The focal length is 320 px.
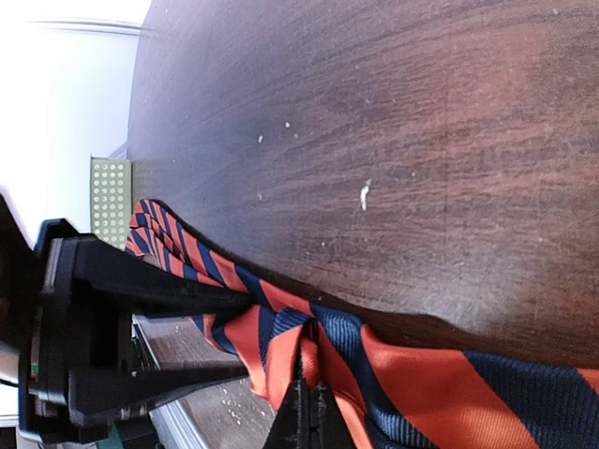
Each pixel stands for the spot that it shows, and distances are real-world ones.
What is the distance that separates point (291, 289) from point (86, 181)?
29.30 inches

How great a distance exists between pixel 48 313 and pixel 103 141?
0.722m

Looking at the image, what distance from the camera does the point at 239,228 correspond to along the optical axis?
0.518 feet

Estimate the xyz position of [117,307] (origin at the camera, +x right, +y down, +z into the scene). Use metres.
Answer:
(-0.095, 0.044, 0.144)

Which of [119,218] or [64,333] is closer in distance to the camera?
[64,333]

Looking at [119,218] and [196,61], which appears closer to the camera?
[196,61]

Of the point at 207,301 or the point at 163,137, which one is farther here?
the point at 163,137

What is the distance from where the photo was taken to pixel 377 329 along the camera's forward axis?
0.290 ft

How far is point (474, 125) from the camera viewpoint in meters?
0.062

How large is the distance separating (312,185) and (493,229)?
0.211 ft

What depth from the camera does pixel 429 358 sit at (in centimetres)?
6.7

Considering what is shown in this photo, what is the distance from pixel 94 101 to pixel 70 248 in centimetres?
73.9

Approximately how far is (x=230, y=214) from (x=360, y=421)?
0.120 metres

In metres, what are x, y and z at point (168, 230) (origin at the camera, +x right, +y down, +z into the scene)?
(-0.115, 0.005, 0.263)

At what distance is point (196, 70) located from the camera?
0.713ft

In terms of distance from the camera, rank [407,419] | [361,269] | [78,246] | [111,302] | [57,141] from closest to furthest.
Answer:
[407,419] → [361,269] → [78,246] → [111,302] → [57,141]

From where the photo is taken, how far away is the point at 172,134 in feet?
0.905

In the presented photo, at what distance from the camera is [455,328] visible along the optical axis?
0.222 ft

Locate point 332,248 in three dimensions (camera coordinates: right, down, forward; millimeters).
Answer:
(11, 8, 103)

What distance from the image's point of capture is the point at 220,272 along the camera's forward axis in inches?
6.57

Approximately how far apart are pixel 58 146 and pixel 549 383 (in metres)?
0.867

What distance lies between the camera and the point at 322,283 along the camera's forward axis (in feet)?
0.353

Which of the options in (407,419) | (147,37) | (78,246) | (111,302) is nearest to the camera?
(407,419)
